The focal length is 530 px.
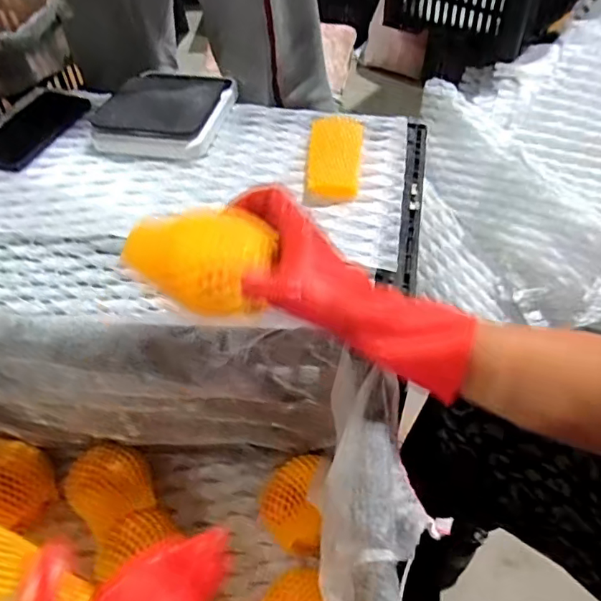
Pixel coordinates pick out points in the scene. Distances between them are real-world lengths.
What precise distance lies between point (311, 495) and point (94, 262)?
13.06 inches

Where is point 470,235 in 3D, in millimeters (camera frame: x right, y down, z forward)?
(346, -132, 1064)

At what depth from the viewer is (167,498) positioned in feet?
2.016

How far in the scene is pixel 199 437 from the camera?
1.842 ft

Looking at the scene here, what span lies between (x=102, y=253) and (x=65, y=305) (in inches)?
3.05

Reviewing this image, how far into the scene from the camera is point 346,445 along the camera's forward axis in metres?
0.384

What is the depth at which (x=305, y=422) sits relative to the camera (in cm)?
54.0

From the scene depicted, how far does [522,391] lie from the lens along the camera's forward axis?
37.2cm

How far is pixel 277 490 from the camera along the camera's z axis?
1.847ft

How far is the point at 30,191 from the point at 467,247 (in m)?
0.780

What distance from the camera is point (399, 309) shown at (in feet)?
1.194

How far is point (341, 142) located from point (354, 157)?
2.7 cm

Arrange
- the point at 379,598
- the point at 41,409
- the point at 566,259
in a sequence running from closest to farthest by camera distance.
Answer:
the point at 379,598, the point at 41,409, the point at 566,259

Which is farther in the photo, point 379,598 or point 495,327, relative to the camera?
point 495,327

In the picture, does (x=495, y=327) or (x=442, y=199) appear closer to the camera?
(x=495, y=327)

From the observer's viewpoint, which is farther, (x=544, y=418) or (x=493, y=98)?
(x=493, y=98)

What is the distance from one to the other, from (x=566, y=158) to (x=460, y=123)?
22.1 centimetres

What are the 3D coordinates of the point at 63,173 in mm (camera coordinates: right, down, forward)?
(-290, -155, 664)

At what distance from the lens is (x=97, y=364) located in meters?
0.443

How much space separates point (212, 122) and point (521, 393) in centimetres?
52.8

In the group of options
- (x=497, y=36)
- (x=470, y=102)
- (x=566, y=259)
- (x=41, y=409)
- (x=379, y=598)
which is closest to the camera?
(x=379, y=598)

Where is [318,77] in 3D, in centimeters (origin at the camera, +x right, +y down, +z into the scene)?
(2.9, -35.4, 84.1)

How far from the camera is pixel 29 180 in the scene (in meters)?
0.661
